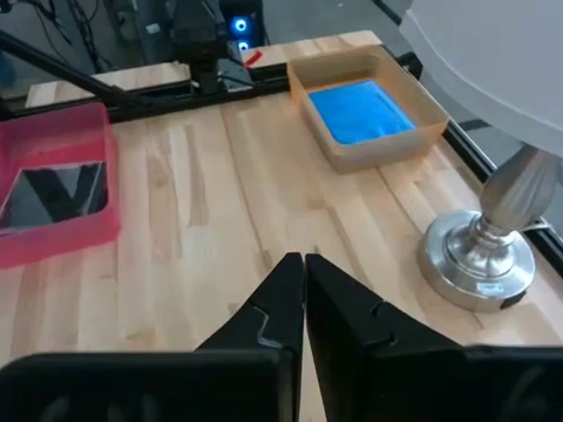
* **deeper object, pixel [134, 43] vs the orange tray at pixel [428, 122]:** pixel [134, 43]
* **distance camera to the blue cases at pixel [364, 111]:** 63.1 centimeters
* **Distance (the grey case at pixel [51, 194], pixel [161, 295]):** 25.4 centimeters
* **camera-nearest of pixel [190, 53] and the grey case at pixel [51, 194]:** the grey case at pixel [51, 194]
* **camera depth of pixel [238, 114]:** 70.5 centimeters
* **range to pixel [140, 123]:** 69.5 centimeters
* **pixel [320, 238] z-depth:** 52.1 centimeters
